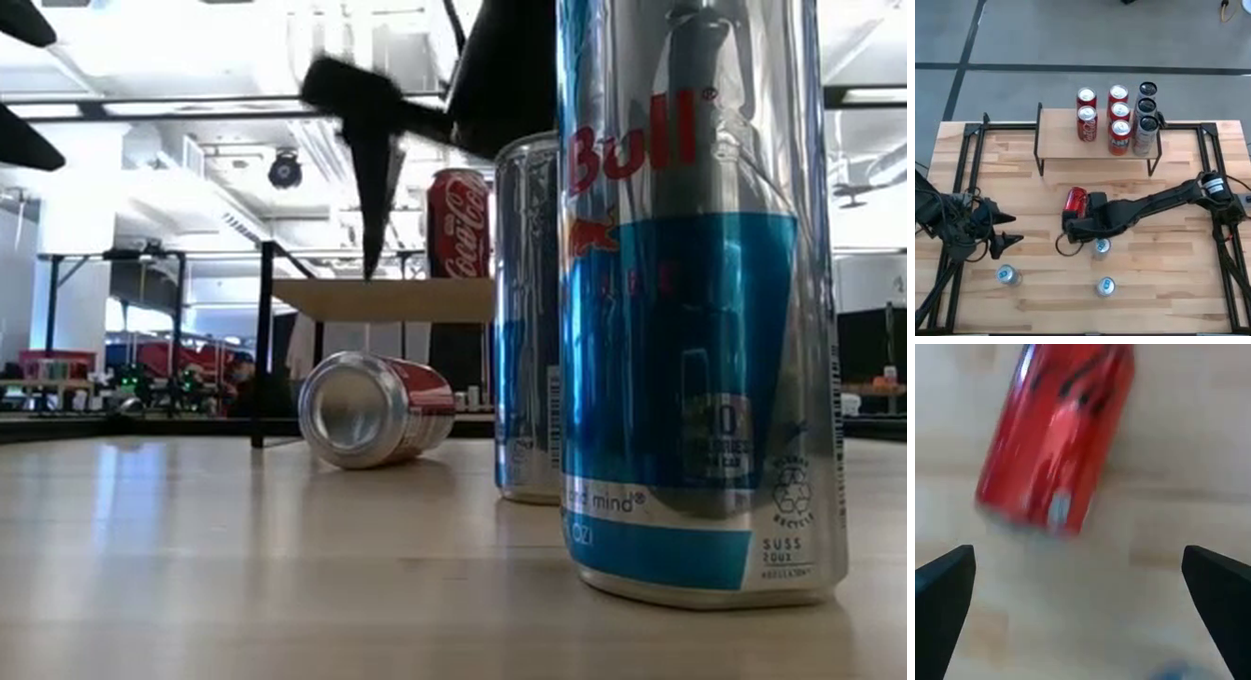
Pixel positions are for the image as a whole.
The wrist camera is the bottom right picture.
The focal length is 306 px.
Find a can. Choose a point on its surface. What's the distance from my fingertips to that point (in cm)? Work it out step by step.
Where the fingertips would meet: pixel (1088, 562), depth ≈ 10.9 cm
Can: pixel (1058, 438), depth ≈ 15.1 cm
Forward = object depth - fingertip depth = 15.1 - 10.9 = 4.2 cm
Right of the fingertips ≈ -1.0 cm
Down from the fingertips ≈ -5.5 cm
Straight-line distance = √(forward² + right² + down²) = √(4.2² + (-1.0)² + (-5.5)²) = 7.0 cm
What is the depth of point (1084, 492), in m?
0.161
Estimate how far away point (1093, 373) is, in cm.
15.0
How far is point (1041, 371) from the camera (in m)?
0.151
